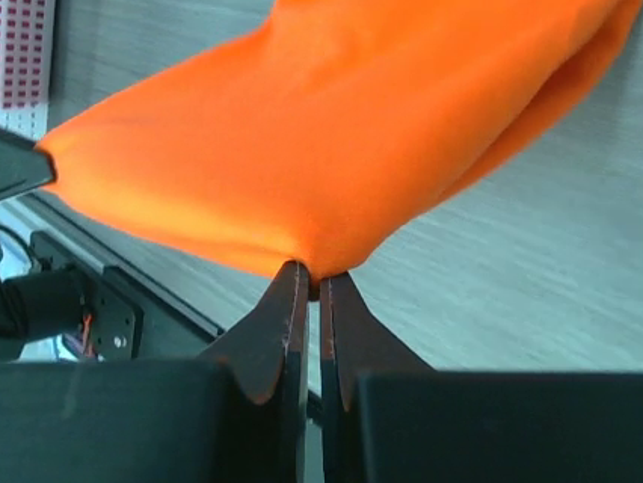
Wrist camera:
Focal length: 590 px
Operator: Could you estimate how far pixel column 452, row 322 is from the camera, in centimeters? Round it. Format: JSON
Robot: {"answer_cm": 32}
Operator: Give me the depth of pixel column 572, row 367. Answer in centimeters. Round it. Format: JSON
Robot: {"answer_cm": 28}
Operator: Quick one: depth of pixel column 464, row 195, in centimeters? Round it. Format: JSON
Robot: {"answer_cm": 30}
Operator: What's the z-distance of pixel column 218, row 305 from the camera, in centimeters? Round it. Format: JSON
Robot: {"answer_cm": 45}
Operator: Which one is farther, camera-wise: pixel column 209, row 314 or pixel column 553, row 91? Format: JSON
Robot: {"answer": "pixel column 209, row 314"}
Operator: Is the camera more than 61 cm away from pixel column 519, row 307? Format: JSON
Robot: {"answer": false}
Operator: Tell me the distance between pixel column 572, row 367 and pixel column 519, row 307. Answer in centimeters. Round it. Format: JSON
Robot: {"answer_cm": 4}
